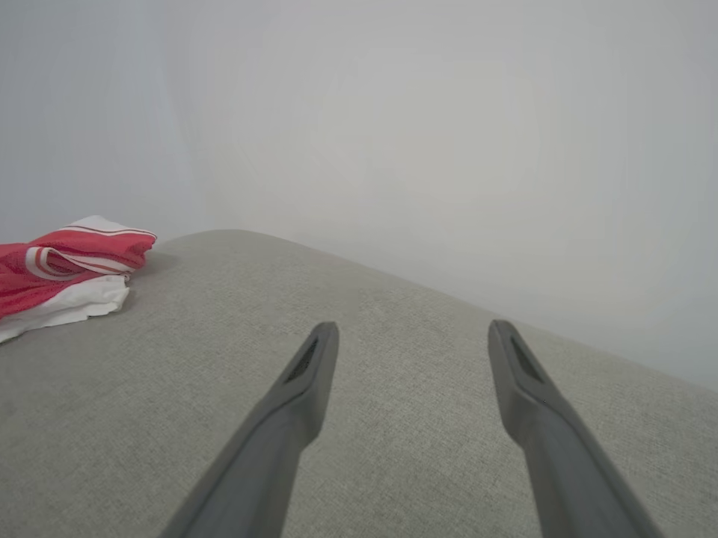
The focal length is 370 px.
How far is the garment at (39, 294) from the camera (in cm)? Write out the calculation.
True span ~ 8.0 cm
Edges: (25, 242), (49, 327)
Span in the image = sqrt((49 - 25)**2 + (327 - 242)**2) = 88 px
Distance = focal length * true span / span in the image = 370 * 8.0 / 88 = 33.6 cm
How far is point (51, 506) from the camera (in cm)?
19.6
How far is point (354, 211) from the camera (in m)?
0.606
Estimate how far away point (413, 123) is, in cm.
48.4
